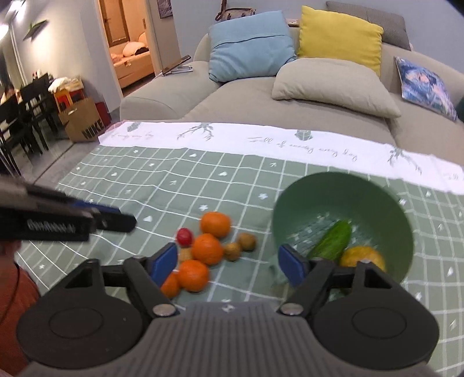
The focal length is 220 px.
If the image were mirrored left to right before planning, on which side, left or right, would the bowl seen at <342, 191> appear?

left

Hit the paper bag seen at <84, 120> from its left side, as seen in the image: would it move toward the picture's middle?

yes

